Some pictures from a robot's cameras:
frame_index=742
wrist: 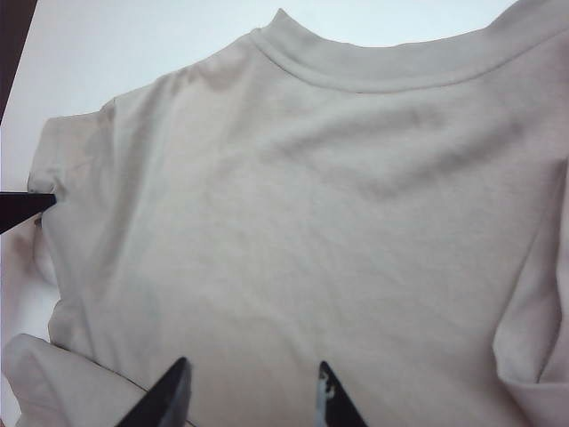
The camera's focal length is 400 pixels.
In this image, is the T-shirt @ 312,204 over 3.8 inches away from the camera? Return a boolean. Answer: true
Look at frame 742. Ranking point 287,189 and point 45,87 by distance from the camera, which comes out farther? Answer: point 45,87
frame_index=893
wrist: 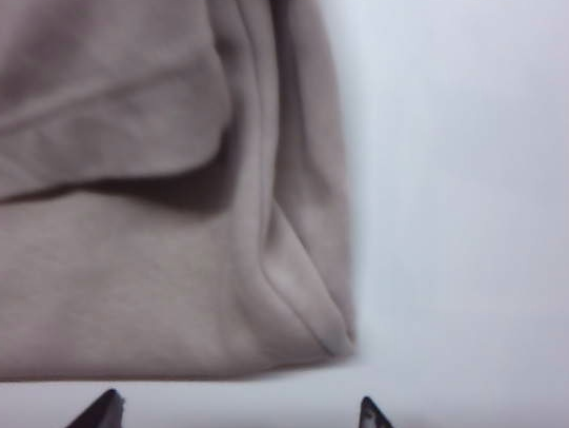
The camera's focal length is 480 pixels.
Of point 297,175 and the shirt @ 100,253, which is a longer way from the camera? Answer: shirt @ 100,253
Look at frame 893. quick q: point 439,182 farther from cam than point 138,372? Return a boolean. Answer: false
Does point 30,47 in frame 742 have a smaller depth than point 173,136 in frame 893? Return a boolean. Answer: false
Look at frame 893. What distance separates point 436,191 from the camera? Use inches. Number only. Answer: 4.8
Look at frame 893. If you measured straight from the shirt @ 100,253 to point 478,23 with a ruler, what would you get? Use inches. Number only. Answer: 5.0
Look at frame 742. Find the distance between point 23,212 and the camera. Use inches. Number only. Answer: 16.2
